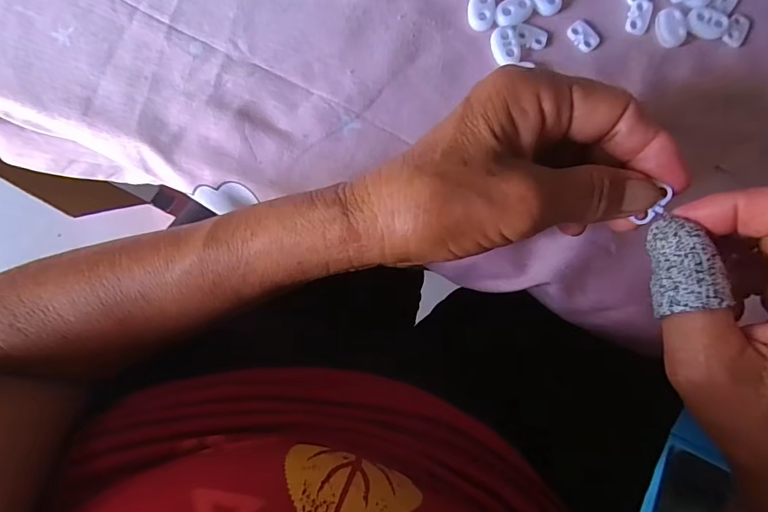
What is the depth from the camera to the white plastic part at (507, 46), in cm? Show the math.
Opposite edges: (504, 26), (504, 65)
Real span across the line of sight ≈ 2.2 cm
Span in pixels = 65 - 26 = 39 px
Focal length ≈ 440 px
Distance from the camera = focal length · real span / span in pixels = 440 · 2.2 / 39 = 24.8 cm
